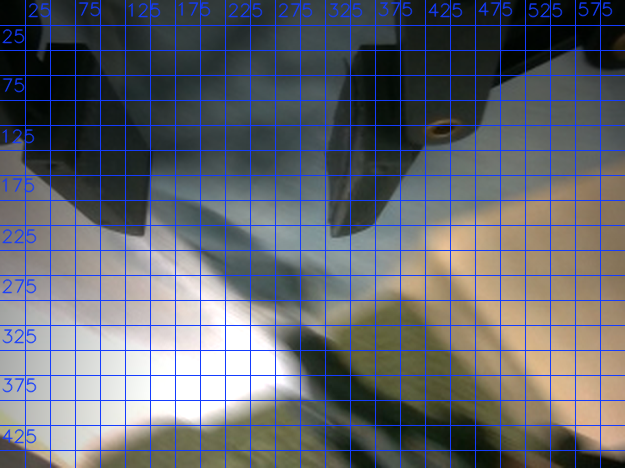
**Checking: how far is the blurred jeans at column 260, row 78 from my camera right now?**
22.3 centimetres

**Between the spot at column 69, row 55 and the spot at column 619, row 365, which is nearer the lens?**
The spot at column 69, row 55

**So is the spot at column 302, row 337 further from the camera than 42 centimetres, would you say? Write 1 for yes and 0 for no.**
0

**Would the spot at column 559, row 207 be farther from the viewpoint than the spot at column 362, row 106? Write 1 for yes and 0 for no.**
1

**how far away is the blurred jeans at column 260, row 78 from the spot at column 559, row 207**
20.0 centimetres

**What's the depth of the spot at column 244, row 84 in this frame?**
22.4 centimetres

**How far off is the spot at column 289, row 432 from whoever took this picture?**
28.2 centimetres

